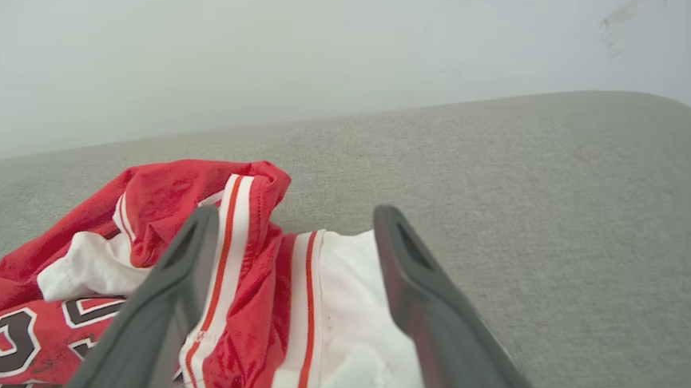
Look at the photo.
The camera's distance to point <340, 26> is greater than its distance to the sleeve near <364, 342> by 36.0 centimeters.
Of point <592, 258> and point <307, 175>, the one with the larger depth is point <307, 175>.
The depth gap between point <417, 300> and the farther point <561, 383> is 11.5 centimeters.
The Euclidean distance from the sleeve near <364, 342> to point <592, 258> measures 15.6 centimeters.
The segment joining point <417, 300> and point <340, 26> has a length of 53.3 centimeters.
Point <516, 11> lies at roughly 54.6 centimeters from the camera.
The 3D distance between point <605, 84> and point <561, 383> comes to 55.7 centimeters.
